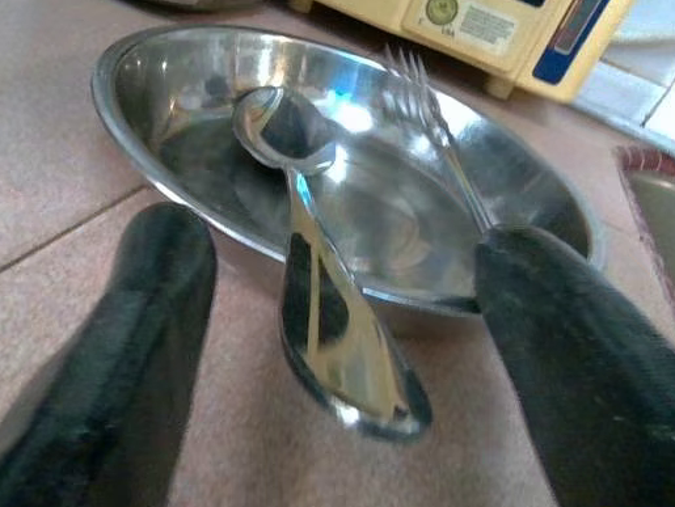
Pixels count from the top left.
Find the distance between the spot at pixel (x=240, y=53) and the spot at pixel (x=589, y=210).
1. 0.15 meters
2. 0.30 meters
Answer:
1
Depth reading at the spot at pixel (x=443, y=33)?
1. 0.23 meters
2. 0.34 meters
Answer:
2
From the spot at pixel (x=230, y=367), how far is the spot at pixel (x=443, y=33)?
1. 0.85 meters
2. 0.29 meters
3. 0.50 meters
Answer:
2
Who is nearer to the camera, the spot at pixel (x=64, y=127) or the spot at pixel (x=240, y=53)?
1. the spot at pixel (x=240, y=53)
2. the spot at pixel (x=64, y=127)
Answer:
2
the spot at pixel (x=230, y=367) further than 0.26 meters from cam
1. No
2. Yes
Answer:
1
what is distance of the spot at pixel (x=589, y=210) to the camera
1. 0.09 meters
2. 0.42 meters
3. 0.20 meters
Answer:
3
